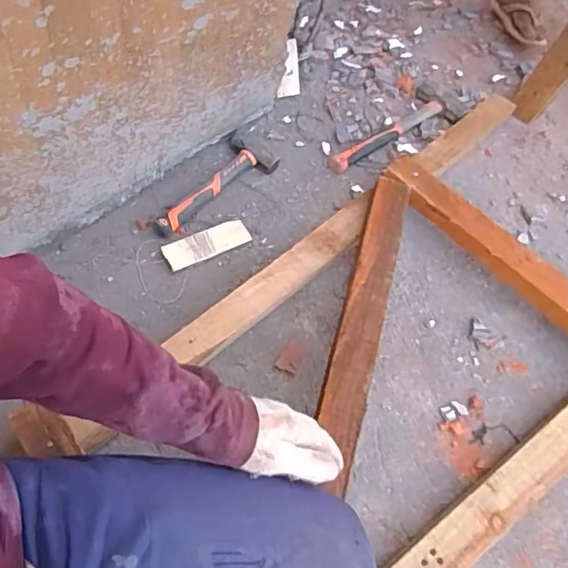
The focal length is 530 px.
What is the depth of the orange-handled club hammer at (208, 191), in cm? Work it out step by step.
Edge pixels: (254, 140), (165, 238)
Real size across the line of sight ≈ 24.6 cm
Size in the image = √((254 - 165)² + (238 - 140)²) = 132 px
Depth = focal length × real size / size in the image = 530 × 24.6 / 132 = 98.8 cm
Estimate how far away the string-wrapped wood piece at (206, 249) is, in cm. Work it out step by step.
Edge pixels: (165, 260), (246, 229)
Real size across the line of sight ≈ 15.2 cm
Size in the image = √((246 - 165)² + (260 - 229)²) = 87 px
Depth = focal length × real size / size in the image = 530 × 15.2 / 87 = 92.6 cm
